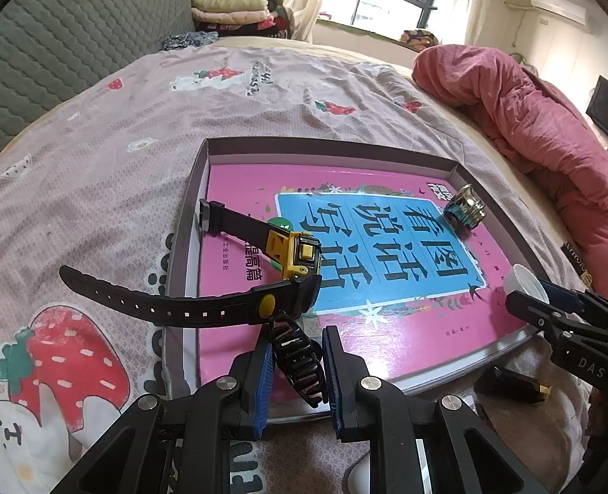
Question: For my depth test, please say which of the spot at column 212, row 191 and the spot at column 365, row 179 is the farther object.
Answer: The spot at column 365, row 179

Question: How far away does the spot at column 163, row 245 sit from the point where this was shot?
Answer: 16.7 cm

Question: Could you check which is nearer to the camera, the spot at column 352, row 206 or the spot at column 227, row 67?
Answer: The spot at column 352, row 206

Question: Camera-to-spot at column 256, row 198 range?
Answer: 21.2 cm

Question: How far from the camera would you say the spot at column 277, row 263 is?
Answer: 16.8 cm

Question: How far do you reckon the spot at column 227, row 67 is from the spot at column 277, row 263?
Answer: 56.8 cm

